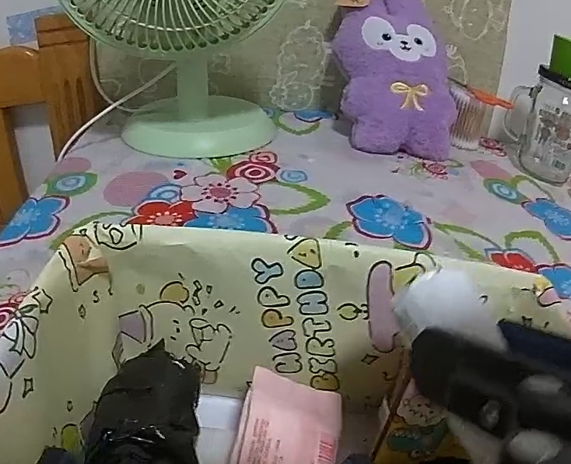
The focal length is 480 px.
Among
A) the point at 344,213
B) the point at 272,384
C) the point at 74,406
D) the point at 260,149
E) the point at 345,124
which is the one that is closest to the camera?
the point at 74,406

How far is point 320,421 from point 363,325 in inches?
1.64

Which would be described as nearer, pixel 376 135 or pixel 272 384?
pixel 272 384

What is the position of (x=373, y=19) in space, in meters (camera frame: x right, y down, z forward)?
(0.111, -0.256, 0.528)

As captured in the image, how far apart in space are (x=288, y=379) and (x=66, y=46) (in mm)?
538

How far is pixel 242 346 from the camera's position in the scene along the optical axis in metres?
0.19

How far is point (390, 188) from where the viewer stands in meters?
0.46

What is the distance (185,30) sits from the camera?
0.39 metres

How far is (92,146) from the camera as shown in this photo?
19.56 inches

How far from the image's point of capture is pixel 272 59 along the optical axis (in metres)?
0.61

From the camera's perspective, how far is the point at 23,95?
1.856 ft

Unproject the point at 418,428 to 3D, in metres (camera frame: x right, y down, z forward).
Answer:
(0.053, 0.071, 0.166)

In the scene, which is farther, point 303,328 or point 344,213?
point 344,213

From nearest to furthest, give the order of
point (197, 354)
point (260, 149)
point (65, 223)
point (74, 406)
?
point (74, 406) → point (197, 354) → point (65, 223) → point (260, 149)

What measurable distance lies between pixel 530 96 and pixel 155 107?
0.46 m

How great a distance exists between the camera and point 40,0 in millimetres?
526

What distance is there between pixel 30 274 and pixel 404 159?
0.40 metres

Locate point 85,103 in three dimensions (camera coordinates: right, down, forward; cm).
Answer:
(-25.5, -18.1, 58.3)

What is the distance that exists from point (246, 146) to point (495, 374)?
1.422 ft

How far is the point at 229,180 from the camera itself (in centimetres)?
44.1

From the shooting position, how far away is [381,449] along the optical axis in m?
0.17

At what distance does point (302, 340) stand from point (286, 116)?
467 mm
